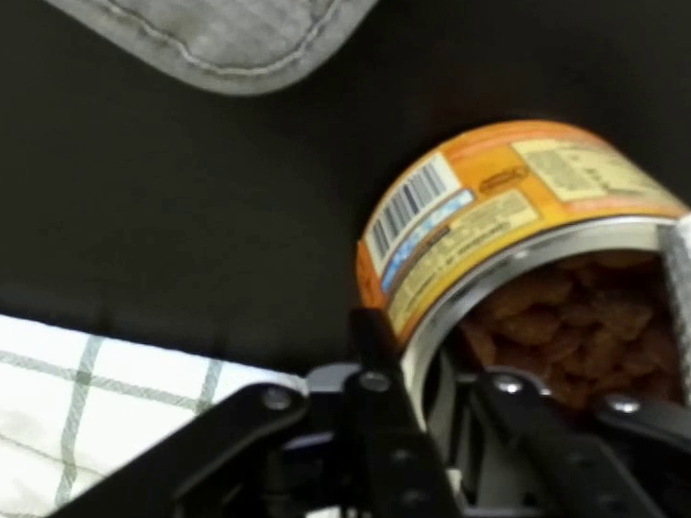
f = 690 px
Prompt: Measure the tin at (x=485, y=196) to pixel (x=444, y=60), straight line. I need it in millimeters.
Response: ~44 mm

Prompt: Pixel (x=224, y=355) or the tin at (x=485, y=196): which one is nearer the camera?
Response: the tin at (x=485, y=196)

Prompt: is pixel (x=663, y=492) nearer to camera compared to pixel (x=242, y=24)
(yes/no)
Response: yes

